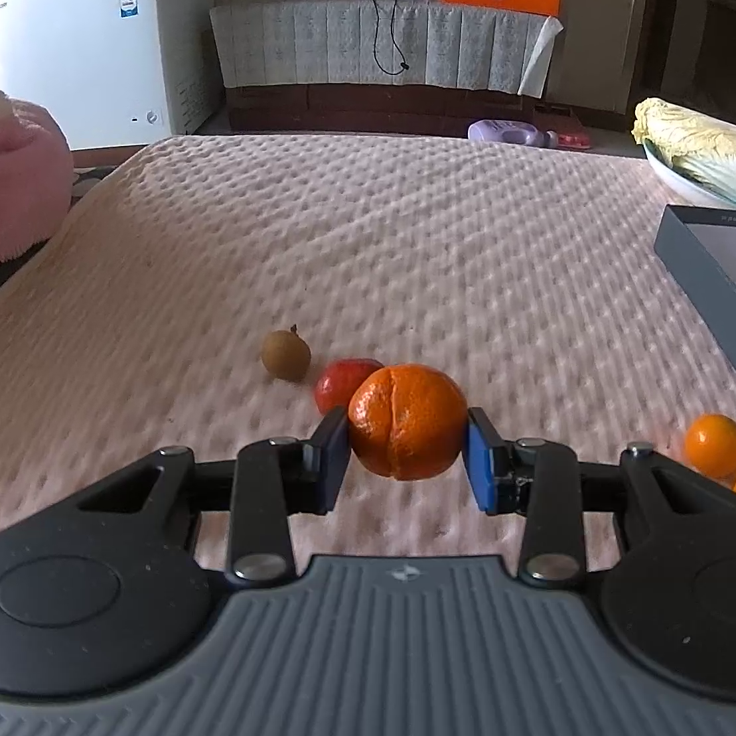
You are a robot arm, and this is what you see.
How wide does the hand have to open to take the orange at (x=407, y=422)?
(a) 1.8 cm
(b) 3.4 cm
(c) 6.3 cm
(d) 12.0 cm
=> (b) 3.4 cm
